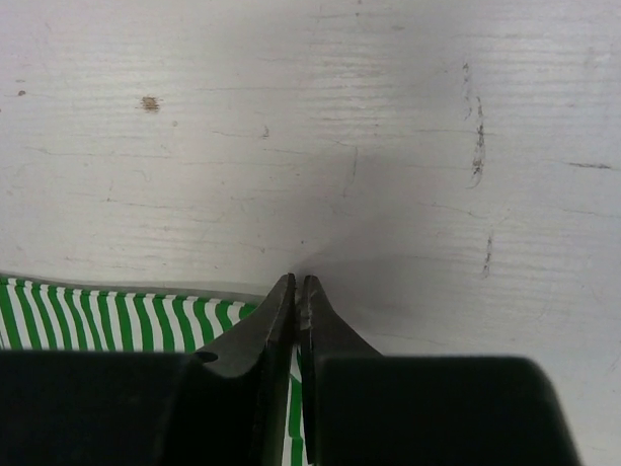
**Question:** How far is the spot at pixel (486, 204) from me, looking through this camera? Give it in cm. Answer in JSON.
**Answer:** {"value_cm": 12.5}

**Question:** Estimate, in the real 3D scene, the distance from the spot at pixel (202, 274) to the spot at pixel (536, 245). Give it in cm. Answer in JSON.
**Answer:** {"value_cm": 12.3}

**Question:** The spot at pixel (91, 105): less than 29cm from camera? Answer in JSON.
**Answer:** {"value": true}

